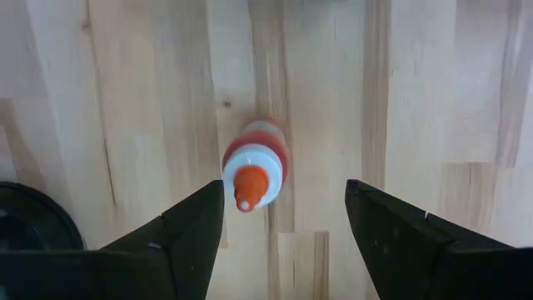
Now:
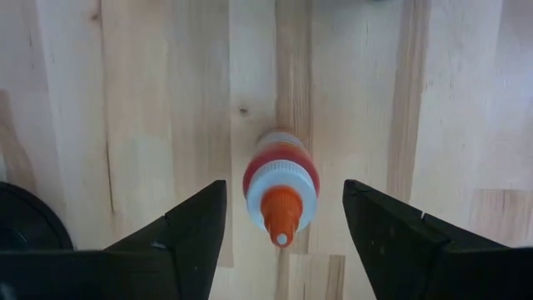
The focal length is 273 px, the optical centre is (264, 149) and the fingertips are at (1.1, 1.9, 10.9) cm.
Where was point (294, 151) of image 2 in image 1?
[270, 138]
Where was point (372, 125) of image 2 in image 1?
[345, 111]
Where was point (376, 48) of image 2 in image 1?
[344, 41]
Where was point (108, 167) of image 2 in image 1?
[108, 164]
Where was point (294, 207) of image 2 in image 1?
[261, 183]
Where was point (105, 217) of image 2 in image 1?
[108, 210]
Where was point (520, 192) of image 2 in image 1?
[484, 164]
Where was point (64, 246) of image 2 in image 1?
[74, 238]
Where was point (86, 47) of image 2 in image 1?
[79, 54]
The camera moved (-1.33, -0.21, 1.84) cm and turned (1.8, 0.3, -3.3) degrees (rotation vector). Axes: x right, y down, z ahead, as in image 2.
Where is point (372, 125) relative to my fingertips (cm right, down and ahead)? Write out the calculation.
Same point in image 1: (345, 111)
Lens distortion: small
With the camera's turn undone = (345, 111) rotated by (-1.8, -0.3, 3.3) degrees = (345, 124)
Parallax in x = 345 − 372 = -27 px
Pixels from centre = 345 − 264 = 81 px
Depth = (focal length × move right − pixels from centre × move ahead) / parallax = (273 × (-1.33) − 81 × 1.84) / (-27) = (-363.09 − 149.04) / (-27) = -512.13 / (-27) = 19.0 cm
Right of the camera = (x − centre x) × depth / focal length = (372 − 264) × 19.0 / 273 = 7.5 cm
Down from the camera = (y − centre y) × depth / focal length = (125 − 149) × 19.0 / 273 = -1.7 cm
From the fingertips = (right, down, depth) − fingertips = (7.5, -1.7, 19.0) − (1.1, 1.9, 10.9) = (6.4, -3.6, 8.1) cm
Between the fingers? no
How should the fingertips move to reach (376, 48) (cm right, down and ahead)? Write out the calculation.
Same point in image 1: (344, 41)
Lens distortion: small
With the camera's turn undone = (344, 41) rotated by (-1.8, -0.3, 3.3) degrees = (347, 56)
Parallax in x = 347 − 376 = -29 px
Pixels from centre = 347 − 264 = 83 px
Depth = (focal length × move right − pixels from centre × move ahead) / parallax = (273 × (-1.33) − 83 × 1.84) / (-29) = (-363.09 − 152.72) / (-29) = -515.81 / (-29) = 17.8 cm
Right of the camera = (x − centre x) × depth / focal length = (376 − 264) × 17.8 / 273 = 7.3 cm
Down from the camera = (y − centre y) × depth / focal length = (48 − 149) × 17.8 / 273 = -6.6 cm
From the fingertips = (right, down, depth) − fingertips = (7.3, -6.6, 17.8) − (1.1, 1.9, 10.9) = (6.2, -8.5, 6.9) cm
Between the fingers? no
